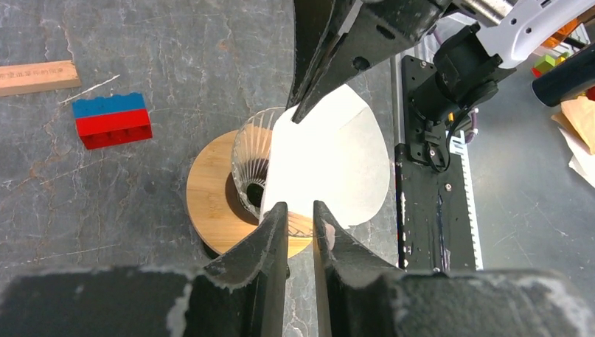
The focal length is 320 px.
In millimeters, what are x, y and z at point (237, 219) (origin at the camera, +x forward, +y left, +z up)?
(255, 47, -40)

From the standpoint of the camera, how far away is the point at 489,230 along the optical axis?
0.459 m

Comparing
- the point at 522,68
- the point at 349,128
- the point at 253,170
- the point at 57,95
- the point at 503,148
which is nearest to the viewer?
the point at 349,128

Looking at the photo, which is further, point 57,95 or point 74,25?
point 74,25

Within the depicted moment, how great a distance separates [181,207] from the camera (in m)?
0.337

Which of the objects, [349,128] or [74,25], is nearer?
[349,128]

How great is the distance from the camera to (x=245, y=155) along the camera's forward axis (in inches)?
9.75

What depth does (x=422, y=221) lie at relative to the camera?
42.8 centimetres

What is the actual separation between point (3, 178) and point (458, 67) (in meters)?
0.501

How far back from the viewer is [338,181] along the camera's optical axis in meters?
0.205

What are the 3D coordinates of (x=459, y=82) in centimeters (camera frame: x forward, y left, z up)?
(39.7, -20.5, 10.9)

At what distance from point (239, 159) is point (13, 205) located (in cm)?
22.3

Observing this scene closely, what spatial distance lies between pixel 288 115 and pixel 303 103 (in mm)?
16

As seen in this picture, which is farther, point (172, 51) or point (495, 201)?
point (495, 201)

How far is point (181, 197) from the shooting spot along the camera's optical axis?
341 mm

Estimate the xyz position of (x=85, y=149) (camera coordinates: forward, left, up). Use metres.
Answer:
(0.328, 0.217, 0.020)

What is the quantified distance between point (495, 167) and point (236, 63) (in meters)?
0.438

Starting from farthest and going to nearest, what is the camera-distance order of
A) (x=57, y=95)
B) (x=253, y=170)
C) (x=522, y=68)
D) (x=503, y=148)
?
(x=522, y=68)
(x=503, y=148)
(x=57, y=95)
(x=253, y=170)

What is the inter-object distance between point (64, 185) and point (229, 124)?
0.179 metres

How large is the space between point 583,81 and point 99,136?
77.2 cm

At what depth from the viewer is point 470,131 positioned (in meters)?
0.523

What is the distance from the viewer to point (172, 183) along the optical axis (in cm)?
34.3

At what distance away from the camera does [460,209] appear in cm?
45.4
